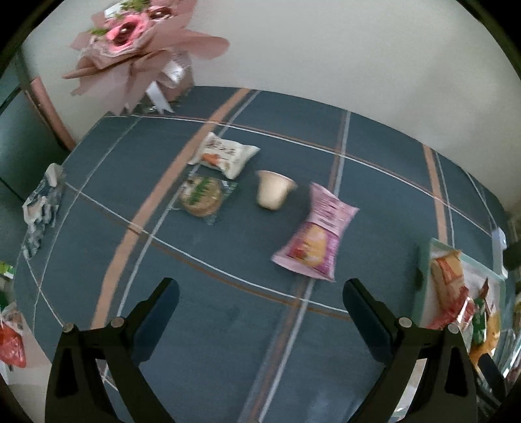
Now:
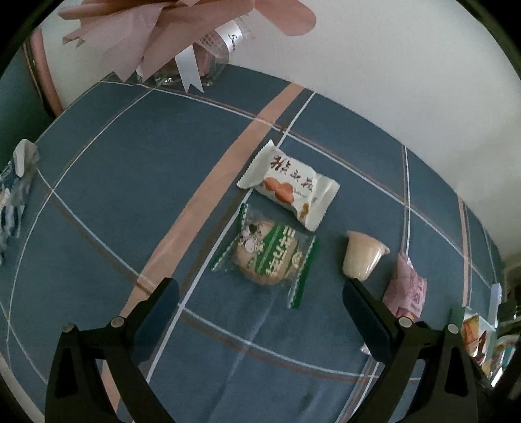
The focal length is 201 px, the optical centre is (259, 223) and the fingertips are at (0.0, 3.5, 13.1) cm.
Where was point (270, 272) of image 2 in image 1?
[197, 203]
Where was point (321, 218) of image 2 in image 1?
[240, 170]
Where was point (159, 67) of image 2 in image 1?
[137, 102]
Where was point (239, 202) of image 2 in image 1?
[189, 172]
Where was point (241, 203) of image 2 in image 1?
[190, 173]
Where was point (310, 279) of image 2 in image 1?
[231, 209]
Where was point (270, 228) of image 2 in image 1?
[201, 180]
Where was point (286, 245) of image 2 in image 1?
[208, 187]
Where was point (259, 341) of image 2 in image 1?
[195, 253]
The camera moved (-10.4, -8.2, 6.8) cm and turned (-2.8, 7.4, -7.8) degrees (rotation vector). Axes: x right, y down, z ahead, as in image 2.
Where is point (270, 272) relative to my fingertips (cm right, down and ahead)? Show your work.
Same point in image 1: (197, 203)
Lens distortion: small
Corrected for the turn = (197, 203) rotated by (2.8, -7.4, 7.8) degrees = (171, 181)
Disparity in x = 171 − 270 = -99 px
Pixels from centre = 171 − 259 = -88 px
Depth = (focal length × move right − pixels from centre × move ahead) ÷ disparity = (201 × (-10.4) − (-88) × 6.8) ÷ (-99) = (-2090.4 − (-598.4)) ÷ (-99) = -1492 ÷ (-99) = 15.1 cm
Right of the camera = (x − centre x) × depth ÷ focal length = (270 − 259) × 15.1 ÷ 201 = 0.8 cm
Down from the camera = (y − centre y) × depth ÷ focal length = (272 − 223) × 15.1 ÷ 201 = 3.7 cm
Offset = (right, down, depth) − fingertips = (0.8, 3.7, 15.1) − (0.0, 3.5, 13.1) = (0.8, 0.2, 2.0) cm
If I closed now, would that point be between the fingertips? no
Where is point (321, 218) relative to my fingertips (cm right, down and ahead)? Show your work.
Same point in image 1: (240, 170)
Lens distortion: small
Corrected for the turn = (240, 170) rotated by (2.8, -7.4, 7.8) degrees = (221, 154)
Disparity in x = 221 − 321 = -100 px
Pixels from centre = 221 − 259 = -38 px
Depth = (focal length × move right − pixels from centre × move ahead) ÷ disparity = (201 × (-10.4) − (-38) × 6.8) ÷ (-100) = (-2090.4 − (-258.4)) ÷ (-100) = -1832 ÷ (-100) = 18.3 cm
Right of the camera ≈ 5.9 cm
Down from the camera ≈ -0.5 cm
Offset = (right, down, depth) − fingertips = (5.9, -0.5, 18.3) − (0.0, 3.5, 13.1) = (5.9, -4.0, 5.2) cm
If I closed now, would that point be between the fingertips? no
